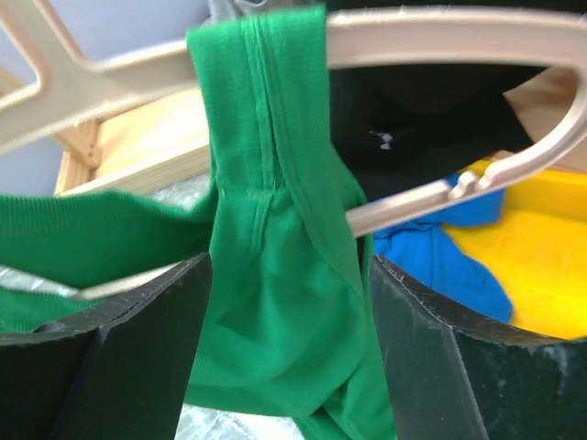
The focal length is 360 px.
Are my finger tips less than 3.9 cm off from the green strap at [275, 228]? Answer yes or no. Yes
